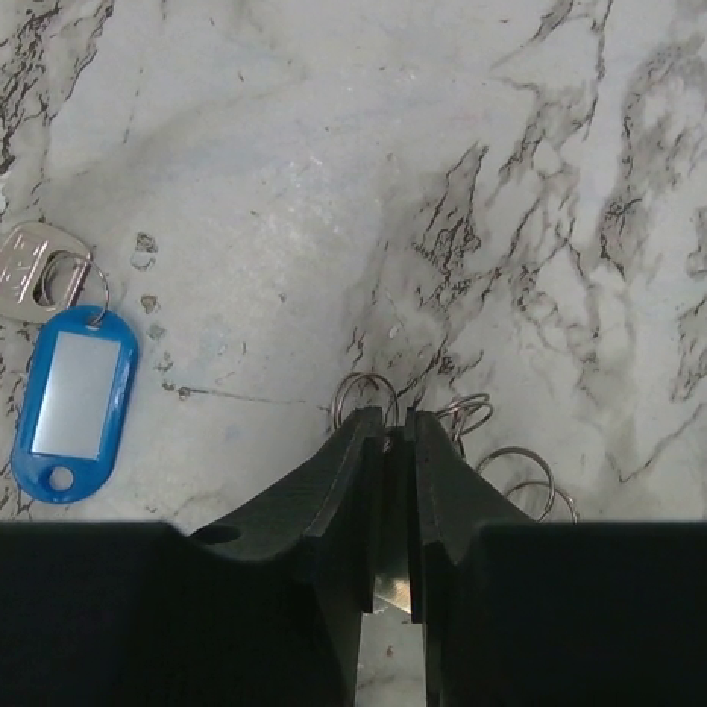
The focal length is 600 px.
If the left side of the image is trimmed away right up to the gripper, is the small key seen at (9, 266) removed?
Answer: Yes
If you had to nudge the small key seen at (9, 266) into the gripper's reach, which direction, right or left, in the camera frame would you nudge it?
Answer: Right
To bring the blue tag seen at (84, 364) and the gripper together by moving only the gripper, which way should it go in the camera view: left or right?
Answer: Left
If I widen the canvas only on the side opposite where the blue tag seen at (84, 364) lies relative to the gripper, do I extend the right or left edge?
Answer: Right
